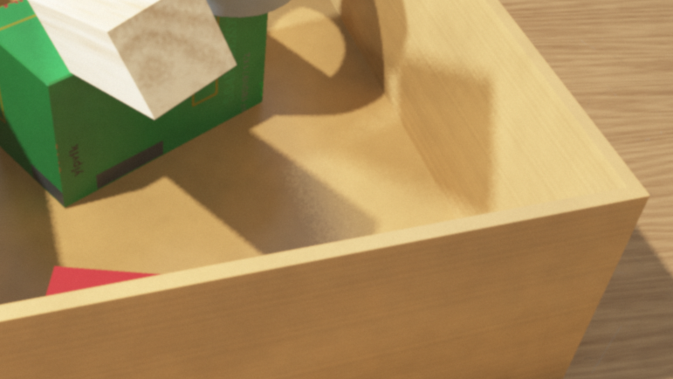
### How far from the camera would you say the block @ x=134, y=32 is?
Roughly 33.4 cm.

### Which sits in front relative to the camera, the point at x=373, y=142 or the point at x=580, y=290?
The point at x=580, y=290.

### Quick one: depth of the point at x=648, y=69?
Roughly 60.3 cm.

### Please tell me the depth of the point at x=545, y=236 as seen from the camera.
Roughly 33.5 cm.

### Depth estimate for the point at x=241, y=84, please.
Roughly 51.0 cm.

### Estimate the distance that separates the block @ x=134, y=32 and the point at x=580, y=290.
Roughly 19.5 cm.

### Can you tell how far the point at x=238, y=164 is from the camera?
Roughly 49.7 cm.

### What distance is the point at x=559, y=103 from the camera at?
Roughly 37.6 cm.

